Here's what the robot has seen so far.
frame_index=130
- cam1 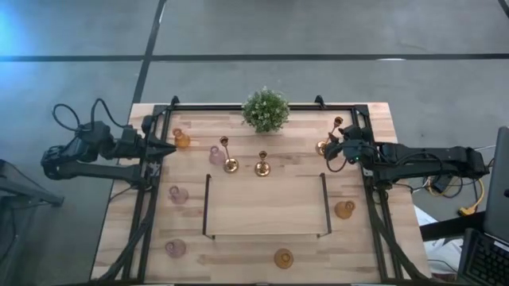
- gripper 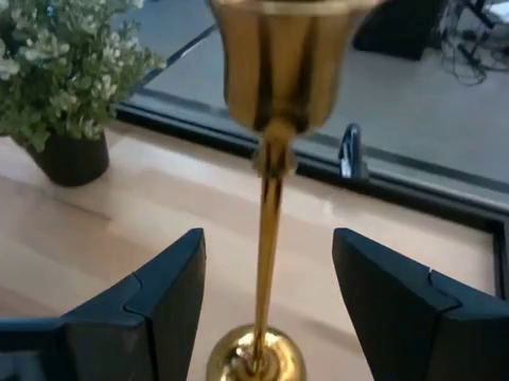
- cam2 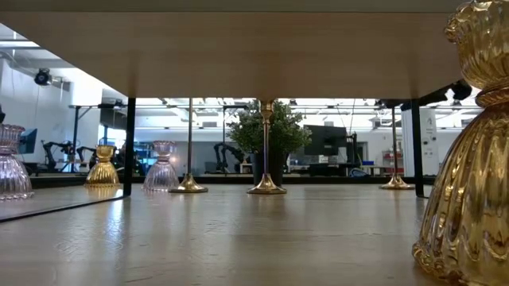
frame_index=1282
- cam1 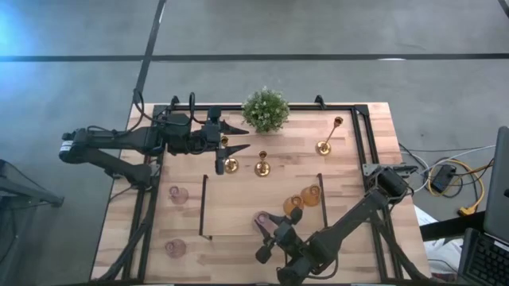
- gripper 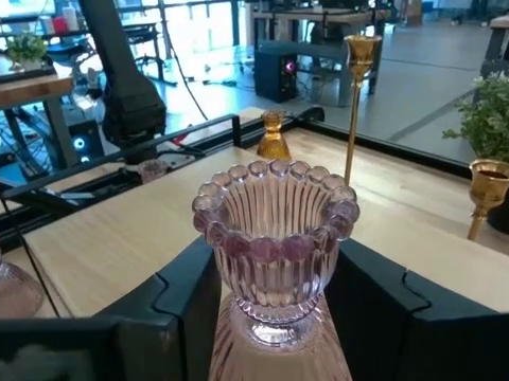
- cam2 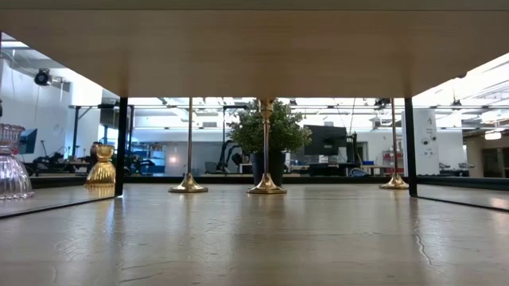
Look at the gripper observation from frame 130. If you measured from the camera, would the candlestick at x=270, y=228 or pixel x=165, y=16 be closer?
the candlestick at x=270, y=228
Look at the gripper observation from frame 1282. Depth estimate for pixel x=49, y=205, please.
approximately 448 millimetres
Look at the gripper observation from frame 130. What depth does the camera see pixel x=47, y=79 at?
approximately 223 millimetres
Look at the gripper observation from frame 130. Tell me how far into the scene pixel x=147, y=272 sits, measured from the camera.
approximately 74 millimetres
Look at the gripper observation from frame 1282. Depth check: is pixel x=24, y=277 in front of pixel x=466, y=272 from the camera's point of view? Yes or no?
no
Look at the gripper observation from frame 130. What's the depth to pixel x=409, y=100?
approximately 1919 millimetres
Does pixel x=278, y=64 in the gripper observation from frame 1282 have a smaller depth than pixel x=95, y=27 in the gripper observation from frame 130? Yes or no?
no
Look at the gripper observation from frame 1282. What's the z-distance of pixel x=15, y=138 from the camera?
approximately 2186 millimetres
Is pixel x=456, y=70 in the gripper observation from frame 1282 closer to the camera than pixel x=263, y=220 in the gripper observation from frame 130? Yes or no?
no
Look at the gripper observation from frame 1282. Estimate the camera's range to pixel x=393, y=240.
approximately 211 millimetres
